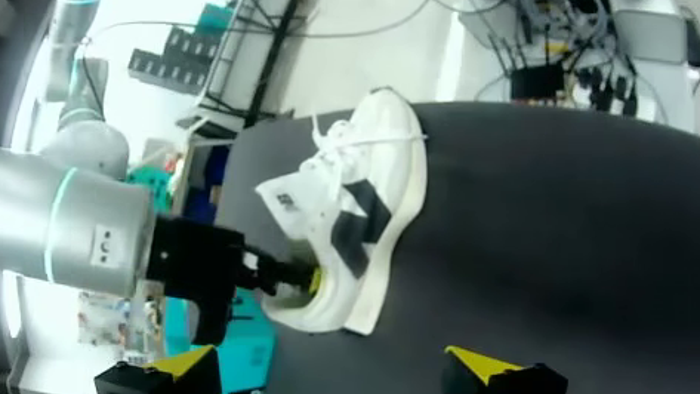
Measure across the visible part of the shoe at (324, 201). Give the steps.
Real span ≈ 14.7 cm
Endpoints: (271, 180), (401, 232)
Apparent span = √((401 − 271)² + (232 − 180)²) = 140 px
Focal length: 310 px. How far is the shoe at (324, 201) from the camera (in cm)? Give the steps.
Depth = focal length × real span / apparent span = 310 × 14.7 / 140 = 32.5 cm
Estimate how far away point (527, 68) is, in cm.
77.9
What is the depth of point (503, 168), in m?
0.250
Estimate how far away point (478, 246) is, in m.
0.264
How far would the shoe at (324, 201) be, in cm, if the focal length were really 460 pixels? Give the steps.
Depth = focal length × real span / apparent span = 460 × 14.7 / 140 = 48.3 cm
